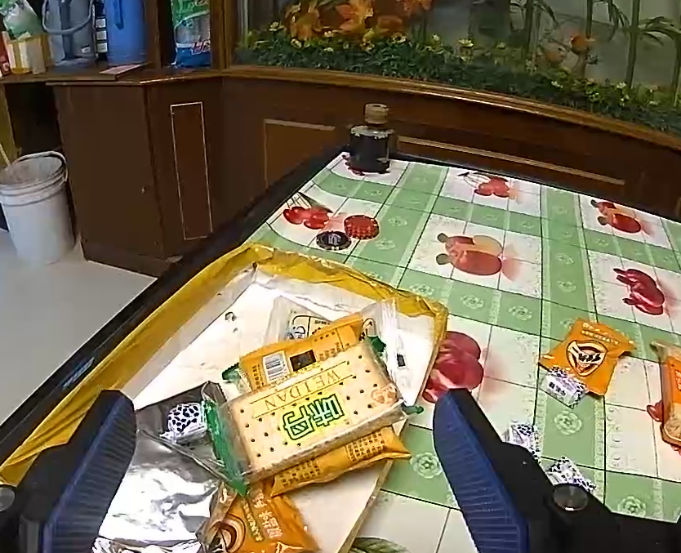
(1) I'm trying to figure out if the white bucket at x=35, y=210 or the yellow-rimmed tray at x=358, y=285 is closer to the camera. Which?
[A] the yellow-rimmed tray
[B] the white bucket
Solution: A
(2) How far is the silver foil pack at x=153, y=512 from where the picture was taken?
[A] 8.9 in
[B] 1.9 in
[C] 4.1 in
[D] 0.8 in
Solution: A
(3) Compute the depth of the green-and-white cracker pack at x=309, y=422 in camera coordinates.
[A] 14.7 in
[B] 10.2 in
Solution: B
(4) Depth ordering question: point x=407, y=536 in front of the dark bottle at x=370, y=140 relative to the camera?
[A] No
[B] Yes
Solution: B
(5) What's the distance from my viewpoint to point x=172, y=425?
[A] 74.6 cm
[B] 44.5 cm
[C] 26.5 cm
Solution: C
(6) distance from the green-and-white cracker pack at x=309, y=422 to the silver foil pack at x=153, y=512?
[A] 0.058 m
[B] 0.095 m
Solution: B
